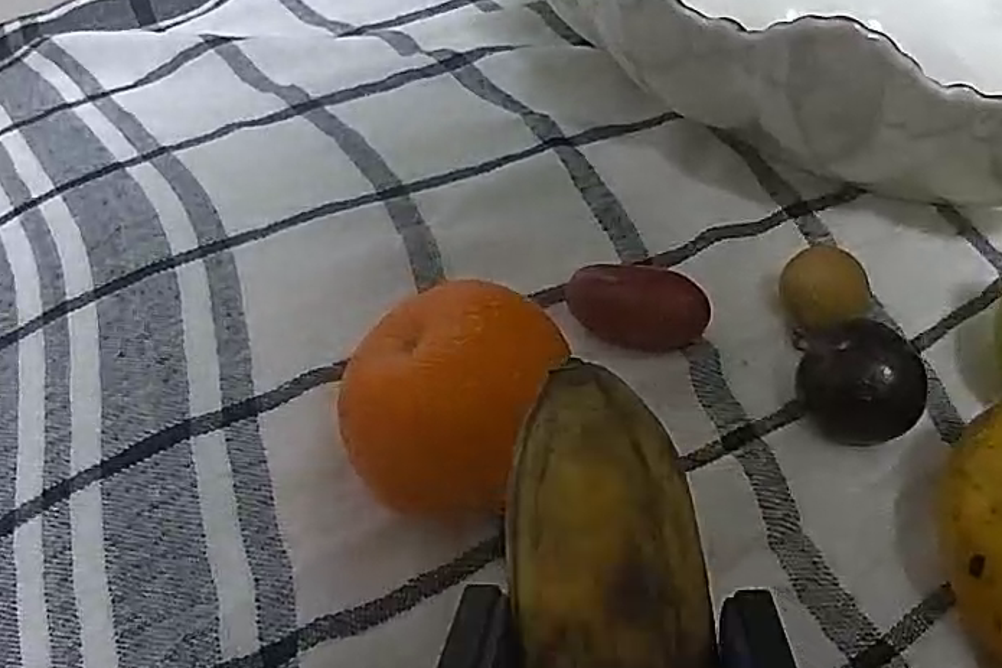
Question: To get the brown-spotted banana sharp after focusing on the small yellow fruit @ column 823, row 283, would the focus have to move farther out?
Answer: no

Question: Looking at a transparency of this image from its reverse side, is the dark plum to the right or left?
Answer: left

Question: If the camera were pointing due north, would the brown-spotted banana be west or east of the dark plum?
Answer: west

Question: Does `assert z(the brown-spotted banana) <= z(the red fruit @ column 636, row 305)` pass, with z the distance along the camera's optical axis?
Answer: yes

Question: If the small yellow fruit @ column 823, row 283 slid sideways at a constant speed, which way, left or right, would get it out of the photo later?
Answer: left

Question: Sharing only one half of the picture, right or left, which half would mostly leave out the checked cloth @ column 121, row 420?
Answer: right

